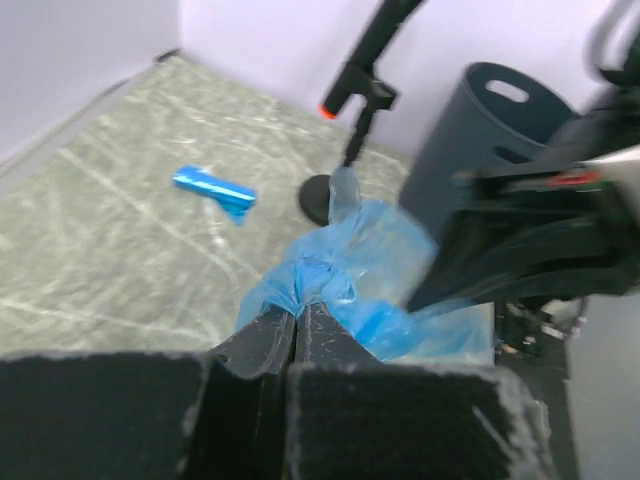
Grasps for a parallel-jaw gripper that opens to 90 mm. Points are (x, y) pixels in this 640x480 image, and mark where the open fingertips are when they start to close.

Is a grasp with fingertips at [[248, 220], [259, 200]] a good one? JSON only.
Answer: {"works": false, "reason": "off_balance"}

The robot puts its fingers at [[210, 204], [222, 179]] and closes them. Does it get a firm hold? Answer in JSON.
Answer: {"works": true}

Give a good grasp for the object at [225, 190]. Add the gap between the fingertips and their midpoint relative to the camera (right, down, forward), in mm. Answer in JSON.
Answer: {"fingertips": [[189, 203], [211, 171]], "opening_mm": 76, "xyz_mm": [-180, -86, 598]}

